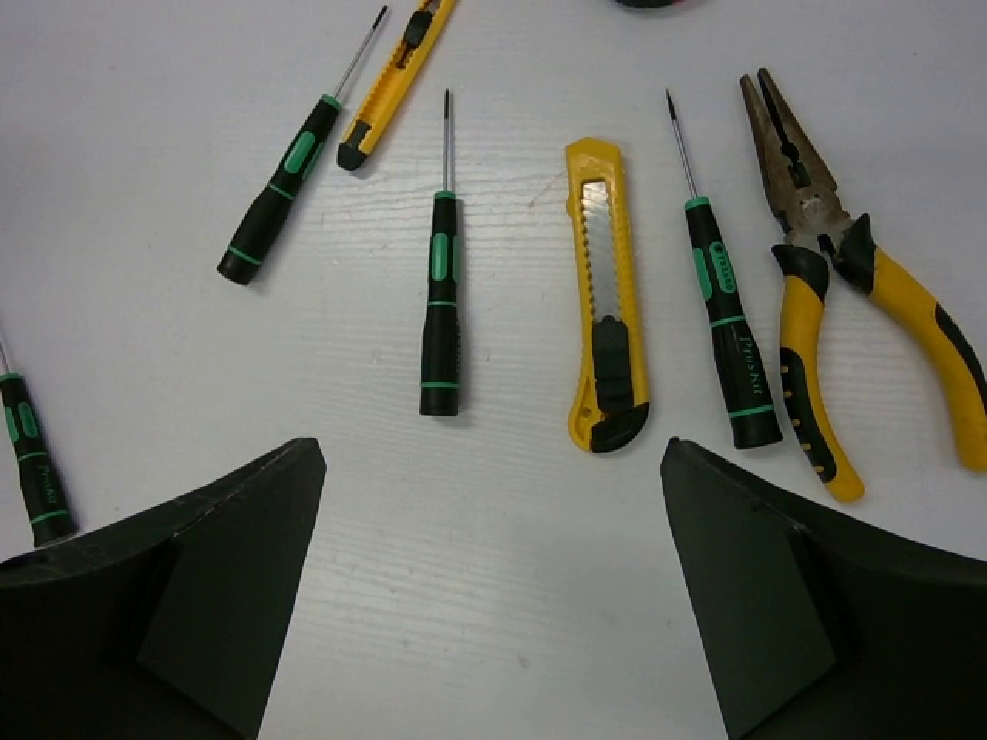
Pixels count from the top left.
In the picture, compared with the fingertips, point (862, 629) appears lower.
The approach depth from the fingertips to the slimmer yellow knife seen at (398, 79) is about 19.2 centimetres.
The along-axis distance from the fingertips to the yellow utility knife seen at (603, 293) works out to 10.1 centimetres.
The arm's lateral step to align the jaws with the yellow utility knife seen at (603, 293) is 4.6 centimetres right.
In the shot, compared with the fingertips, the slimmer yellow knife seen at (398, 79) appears higher.
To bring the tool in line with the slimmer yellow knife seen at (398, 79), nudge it left.
